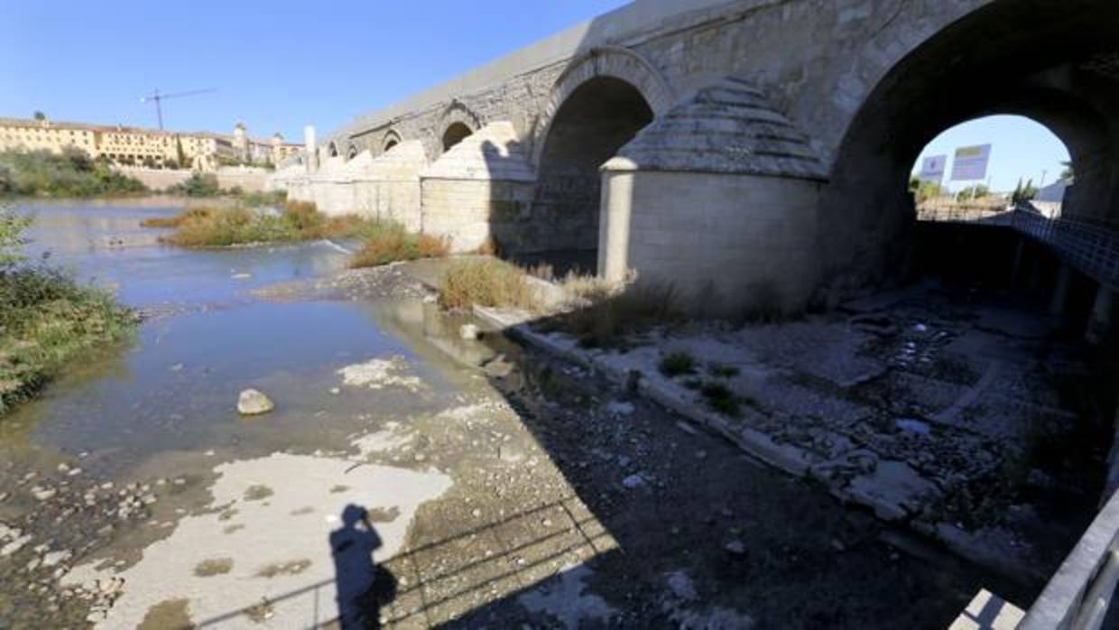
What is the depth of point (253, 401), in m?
4.82
